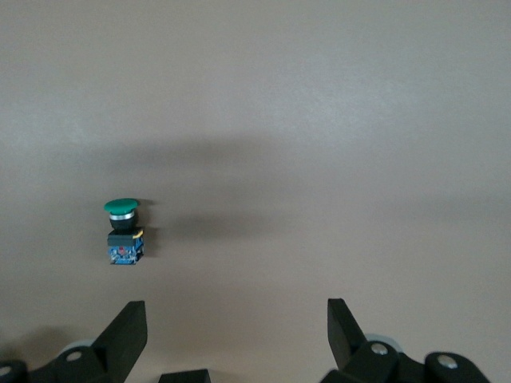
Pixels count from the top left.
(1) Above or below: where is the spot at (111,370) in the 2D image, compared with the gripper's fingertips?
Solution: The spot at (111,370) appears below the gripper's fingertips in the 2D image.
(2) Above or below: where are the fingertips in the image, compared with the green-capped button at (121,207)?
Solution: The fingertips appear below the green-capped button at (121,207) in the image.
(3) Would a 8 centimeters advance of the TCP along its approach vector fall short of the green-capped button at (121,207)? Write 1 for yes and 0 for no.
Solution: 1
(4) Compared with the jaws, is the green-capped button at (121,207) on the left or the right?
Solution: Left, as far as I can tell.
